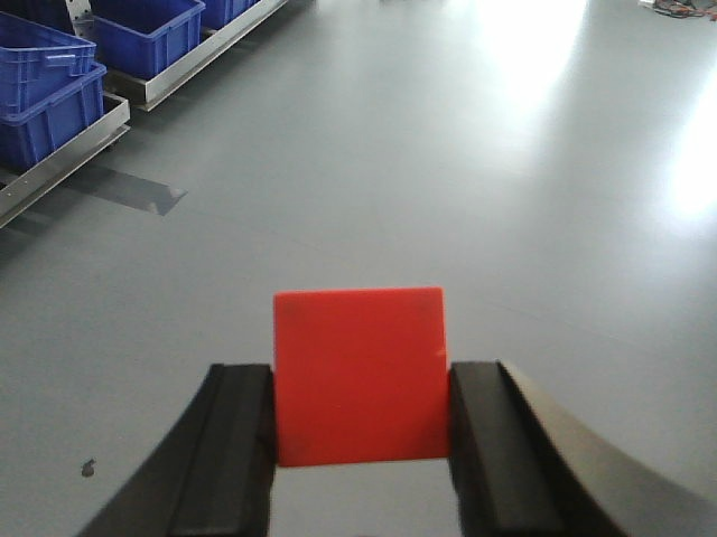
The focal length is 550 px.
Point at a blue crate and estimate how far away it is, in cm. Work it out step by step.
Location: (142, 36)
Edge pixels: (96, 39), (198, 39)
Apparent size = 198 − 96 = 102 px
Actual size ≈ 35.0 cm
Depth = focal length × actual size ÷ apparent size = 550 × 35.0 ÷ 102 = 188.7 cm
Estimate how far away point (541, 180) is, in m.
1.87
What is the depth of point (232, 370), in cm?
12.5
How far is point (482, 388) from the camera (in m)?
0.11
